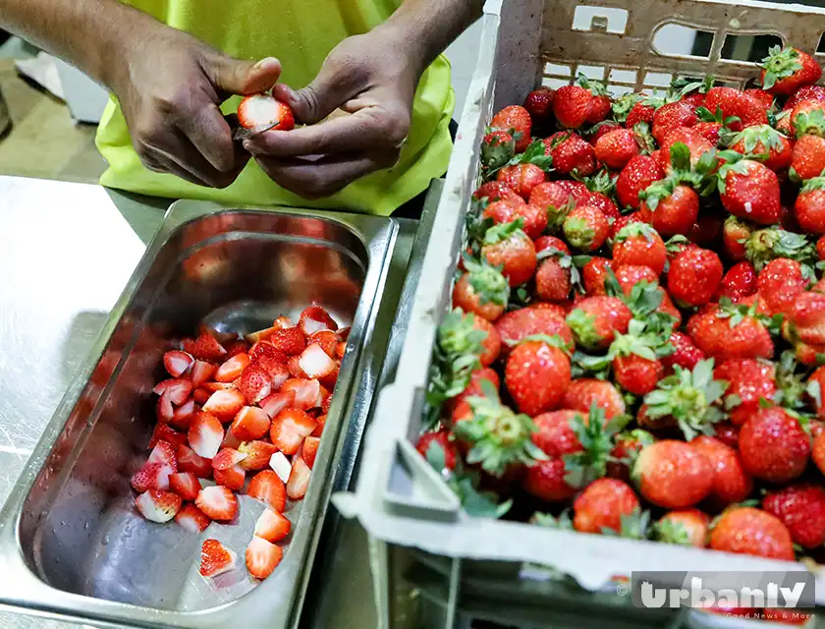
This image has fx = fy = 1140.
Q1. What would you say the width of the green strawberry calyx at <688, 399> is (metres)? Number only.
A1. 0.043

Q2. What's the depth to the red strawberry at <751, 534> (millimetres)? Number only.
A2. 518

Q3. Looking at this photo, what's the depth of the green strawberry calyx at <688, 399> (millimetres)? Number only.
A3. 567

